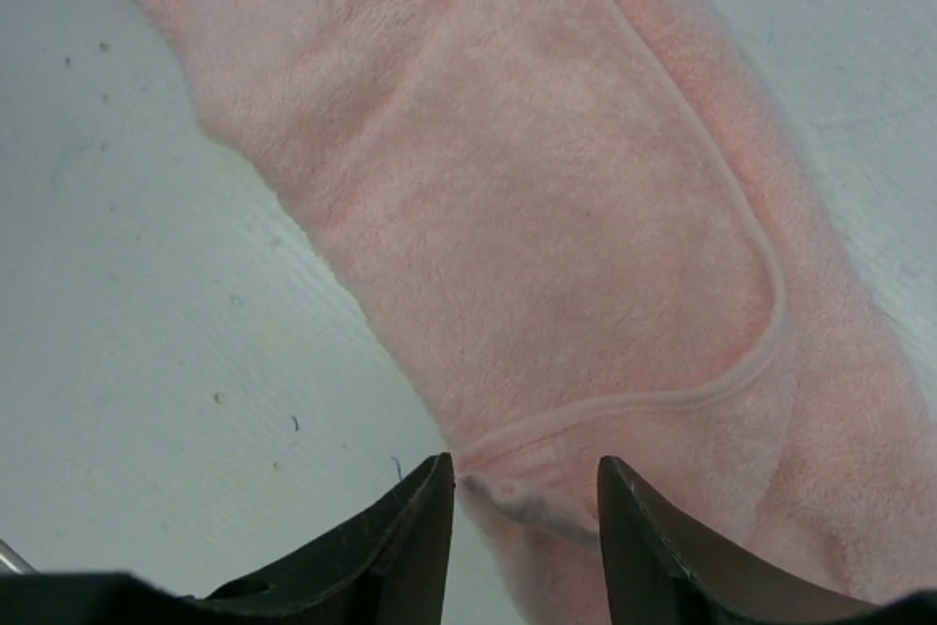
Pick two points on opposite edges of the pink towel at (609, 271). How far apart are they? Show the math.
Physical span: about 13.0 cm
Endpoints: (422, 393), (793, 152)
Apparent span = sqrt((793 - 422)^2 + (393 - 152)^2) = 442 px
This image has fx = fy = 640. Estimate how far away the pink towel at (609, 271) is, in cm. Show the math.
Depth = focal length * physical span / apparent span = 640 * 13.0 / 442 = 18.8 cm
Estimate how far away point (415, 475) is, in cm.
12.9
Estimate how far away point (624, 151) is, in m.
0.182
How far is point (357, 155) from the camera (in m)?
0.194
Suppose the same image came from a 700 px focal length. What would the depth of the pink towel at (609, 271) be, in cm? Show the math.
Depth = focal length * physical span / apparent span = 700 * 13.0 / 442 = 20.6 cm
